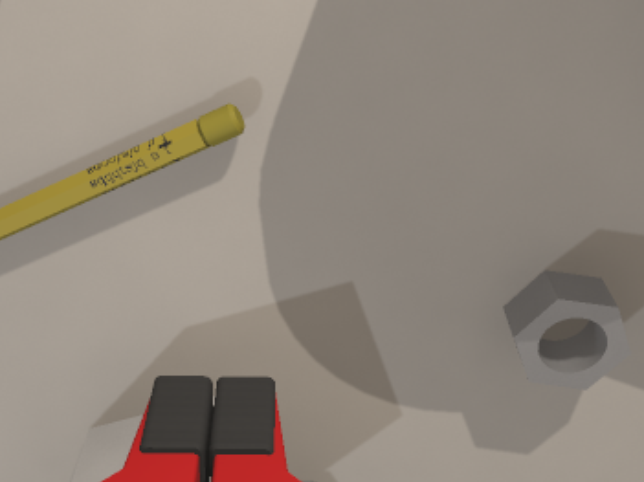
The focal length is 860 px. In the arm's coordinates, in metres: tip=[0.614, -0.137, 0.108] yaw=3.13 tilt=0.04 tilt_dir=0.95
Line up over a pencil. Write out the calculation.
Pencil: pixel (88, 184)
Where the gripper would land: (248, 174)
Gap right in the image ≈ -0.038 m
Gap up in the image ≈ 0.001 m
Image right, in the arm's axes = (cos(yaw), sin(yaw)) = (cos(3.13), sin(3.13)) = (-1.000, 0.012)
Image up, in the arm's axes = (-sin(yaw), cos(yaw)) = (-0.012, -1.000)
Move = gap right × image right + gap up × image up = -0.038 × (-1.000, 0.012) + 0.001 × (-0.012, -1.000) = (0.038, -0.001) m
Goal = tip + move = (0.614, -0.137) + (0.038, -0.001) = (0.652, -0.138) m
Distance to move = √(0.038² + (-0.001)²) = 0.038 m
Already lined up (within 0.02 m)? 0.038 ≥ 0.02, so no
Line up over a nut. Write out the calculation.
Nut: pixel (575, 350)
Where the gripper would land: (248, 174)
Gap right in the image ≈ 0.086 m
Gap up in the image ≈ -0.047 m
Image right, in the arm's axes = (cos(yaw), sin(yaw)) = (cos(3.13), sin(3.13)) = (-1.000, 0.012)
Image up, in the arm's axes = (-sin(yaw), cos(yaw)) = (-0.012, -1.000)
Move = gap right × image right + gap up × image up = 0.086 × (-1.000, 0.012) + (-0.047) × (-0.012, -1.000) = (-0.085, 0.048) m
Goal = tip + move = (0.614, -0.137) + (-0.085, 0.048) = (0.529, -0.089) m
Distance to move = √((-0.085)² + 0.048²) = 0.098 m
Already lined up (within 0.02 m)? 0.098 ≥ 0.02, so no
